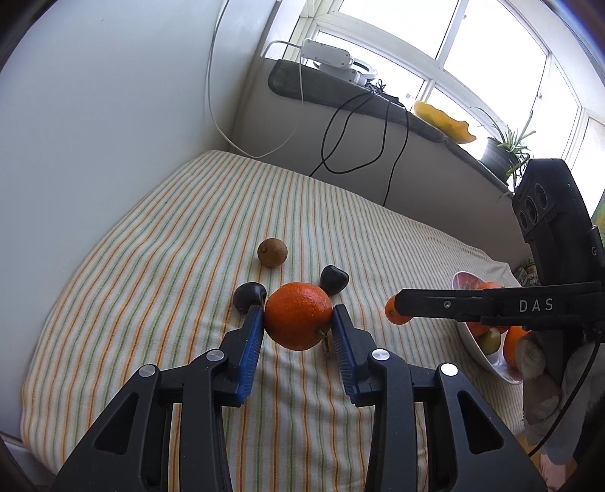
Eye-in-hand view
Q1. how far apart the striped cloth at <189, 235> and the brown round fruit at <272, 253>
Answer in cm. Number only.
A1. 8.2

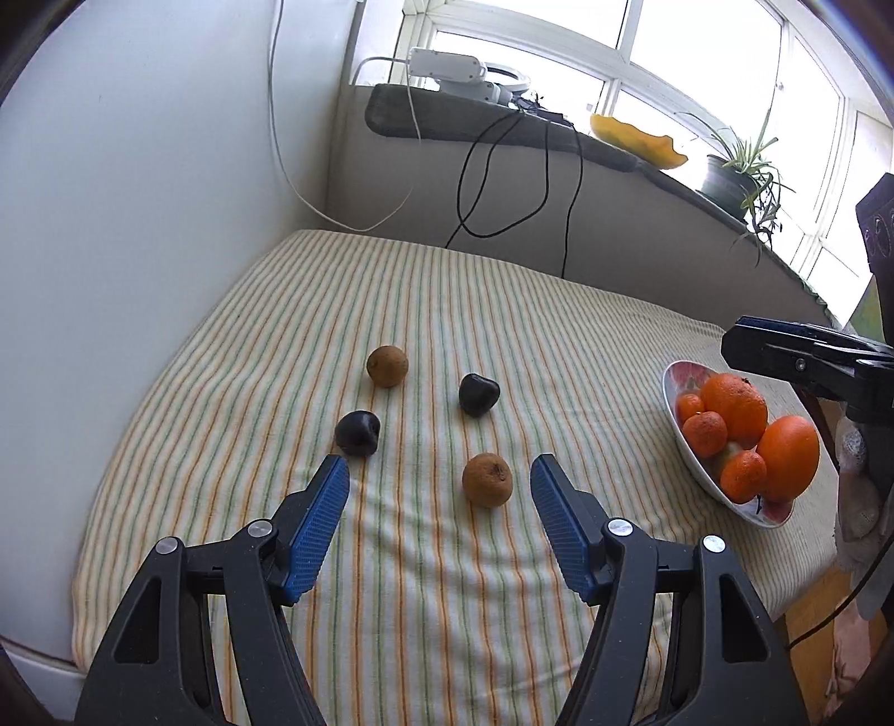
Q2. how far apart the dark fruit at <479, 394> and the dark plum at <357, 432>
Answer in cm. Number only.
A2. 7.6

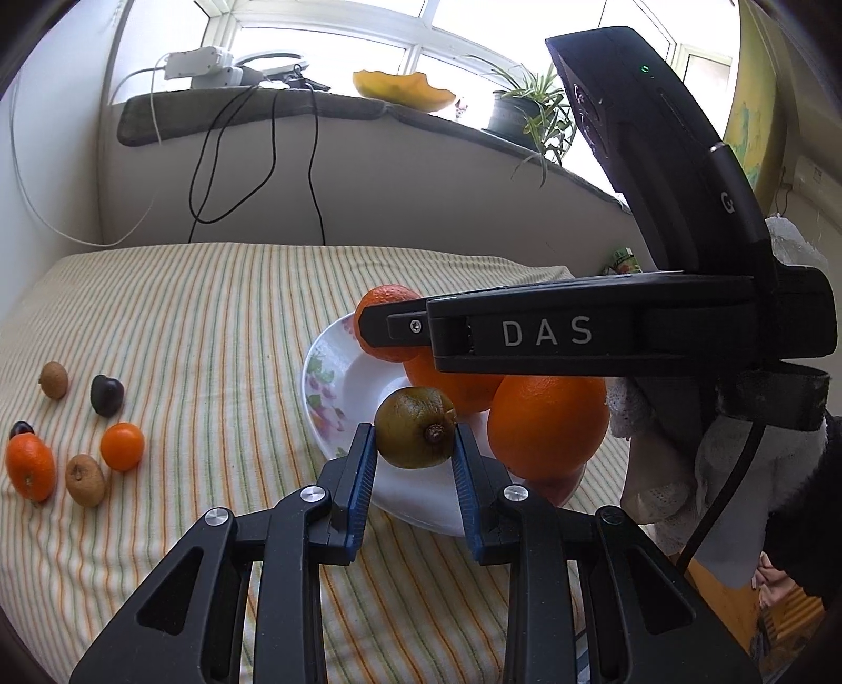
Q3. how far apart the green-brown kiwi at <415, 433> and the flowered white plate at <337, 379>
Answer in cm. Number only.
A3. 8.3

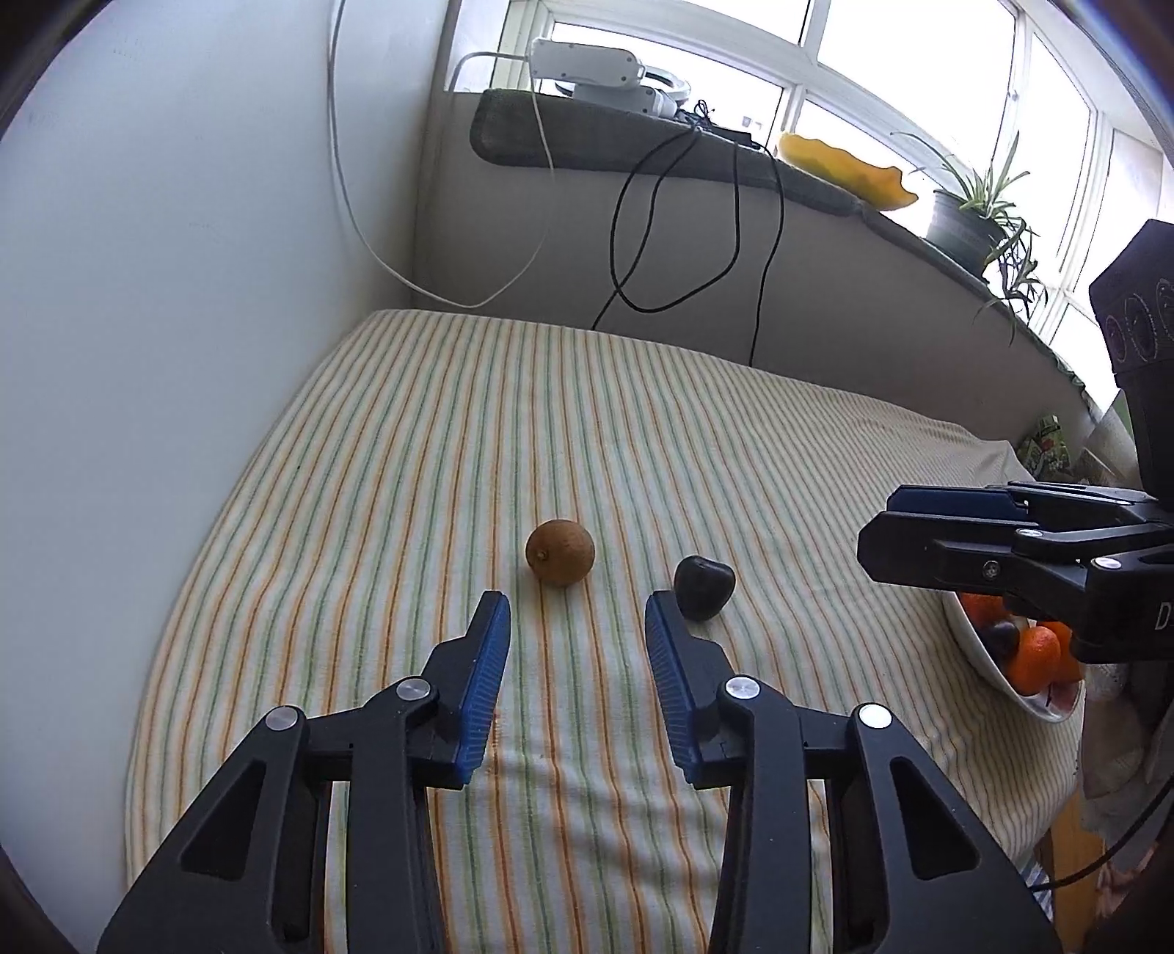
Q4. how far apart the yellow dish at <844, 166> and the striped cloth at <514, 412>
Answer in cm. Number only.
A4. 49.1

